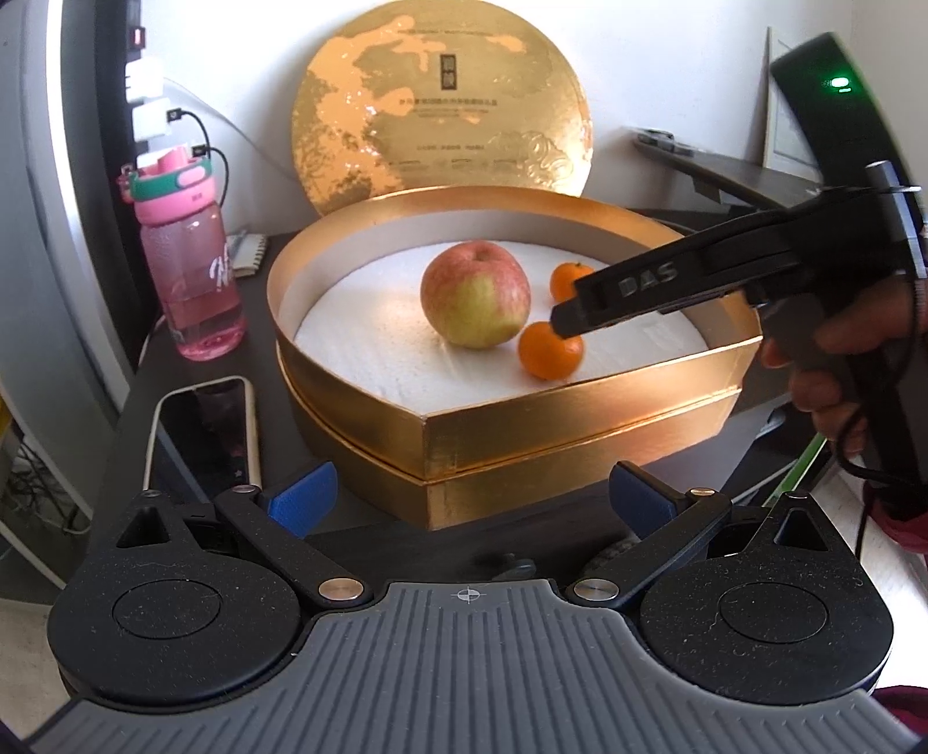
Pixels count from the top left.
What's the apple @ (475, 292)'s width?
Approx. 7.6 centimeters.
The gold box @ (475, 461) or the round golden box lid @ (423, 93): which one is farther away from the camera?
The round golden box lid.
